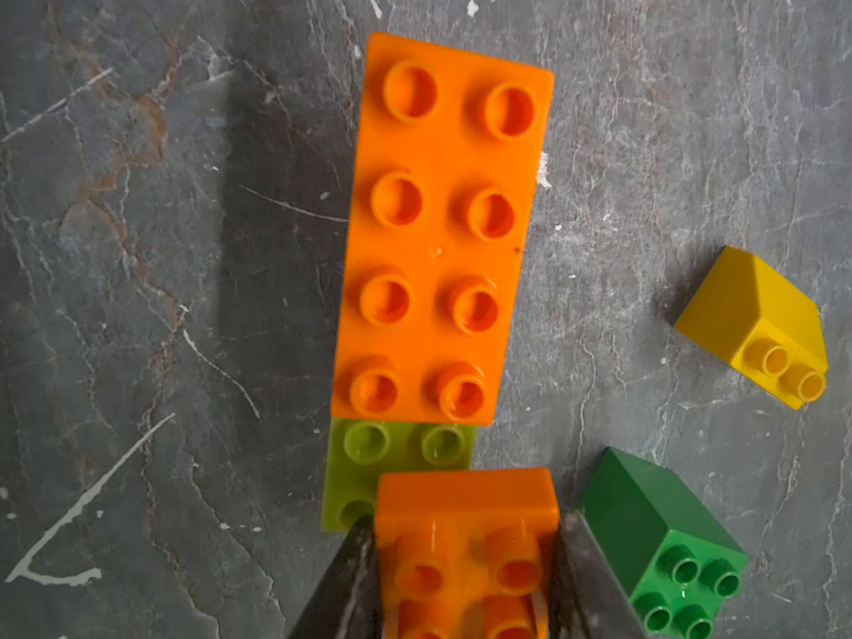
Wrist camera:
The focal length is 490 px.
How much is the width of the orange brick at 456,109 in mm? 28 millimetres
